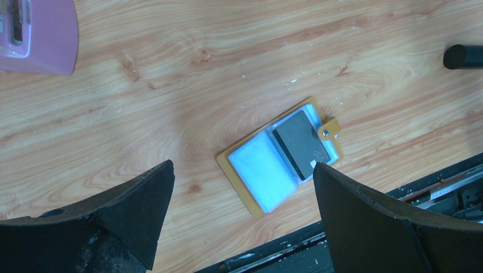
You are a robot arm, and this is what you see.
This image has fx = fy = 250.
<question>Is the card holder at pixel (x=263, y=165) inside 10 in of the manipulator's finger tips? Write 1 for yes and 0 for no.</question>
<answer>1</answer>
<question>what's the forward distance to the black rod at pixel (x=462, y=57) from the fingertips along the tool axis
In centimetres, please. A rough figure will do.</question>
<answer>23 cm</answer>
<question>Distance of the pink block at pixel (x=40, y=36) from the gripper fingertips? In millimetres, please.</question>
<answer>221 mm</answer>
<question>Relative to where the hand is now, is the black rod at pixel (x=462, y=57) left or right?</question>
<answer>Right</answer>
